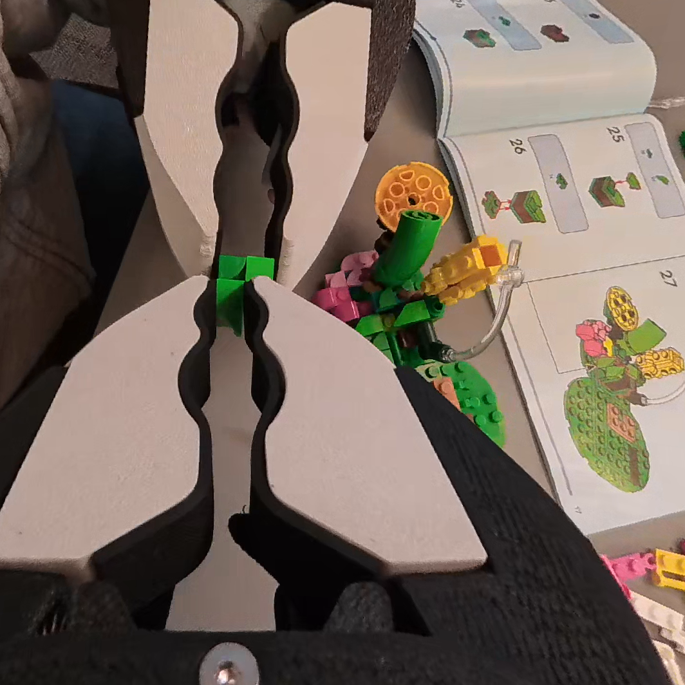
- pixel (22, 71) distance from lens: 0.21 m
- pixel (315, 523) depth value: 0.07 m
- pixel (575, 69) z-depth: 0.30 m
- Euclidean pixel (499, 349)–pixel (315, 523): 0.21 m
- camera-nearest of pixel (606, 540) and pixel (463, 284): pixel (463, 284)
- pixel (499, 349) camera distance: 0.26 m
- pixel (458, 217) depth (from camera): 0.28 m
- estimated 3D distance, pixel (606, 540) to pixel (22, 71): 0.34 m
